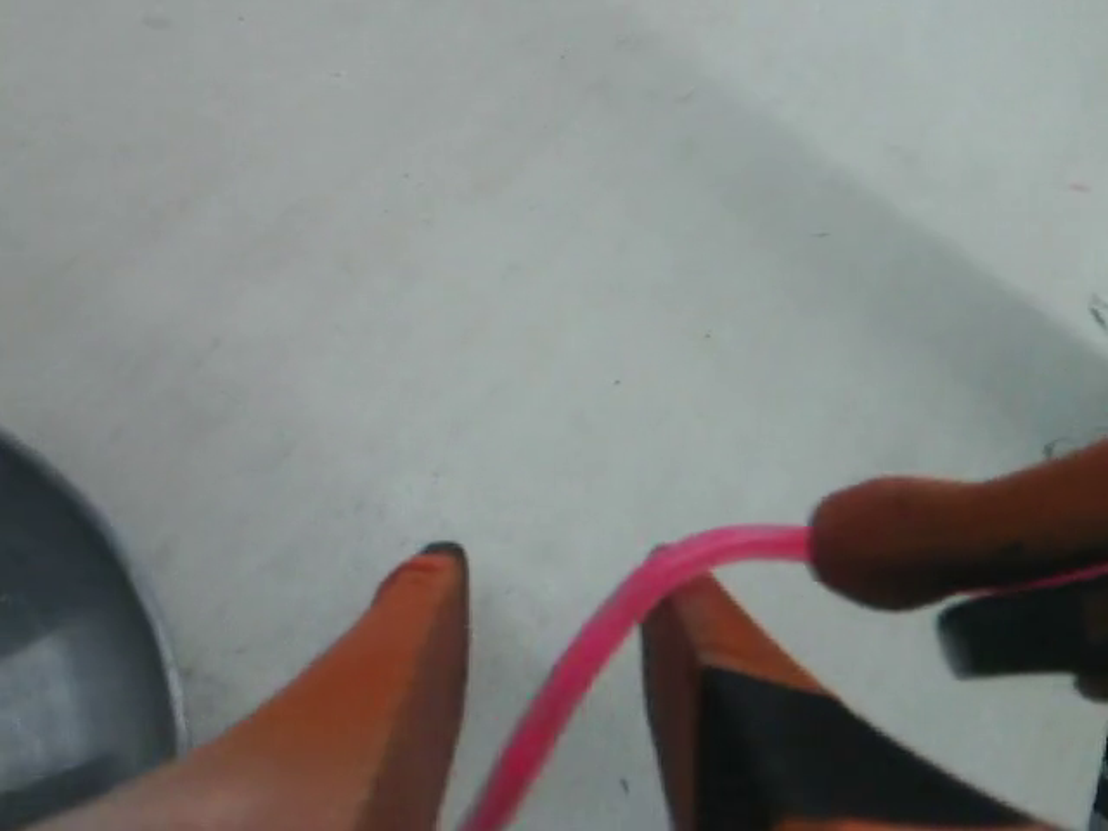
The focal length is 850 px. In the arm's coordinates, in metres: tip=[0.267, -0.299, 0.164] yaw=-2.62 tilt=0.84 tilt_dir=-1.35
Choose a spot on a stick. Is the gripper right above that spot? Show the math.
Stick: at (589, 677)
Spot straight below the gripper: (392, 691)
Error right in the picture: about 0.059 m
Error up in the picture: about 0.005 m
Picture right, in the arm's axes = (cos(yaw), sin(yaw)) = (cos(-2.62), sin(-2.62)) = (-0.867, -0.498)
Picture up, in the arm's axes = (-sin(yaw), cos(yaw)) = (0.498, -0.867)
Move = error right * picture right + error up * picture up = 0.059 * (-0.867, -0.498) + 0.005 * (0.498, -0.867) = (-0.049, -0.034) m
New position = tip + move = (0.267, -0.299) + (-0.049, -0.034) = (0.218, -0.333) m
Length of the move = sqrt((-0.049)^2 + (-0.034)^2) = 0.060 m
Lined up (within 0.02 m)? 0.060 >= 0.02, so no
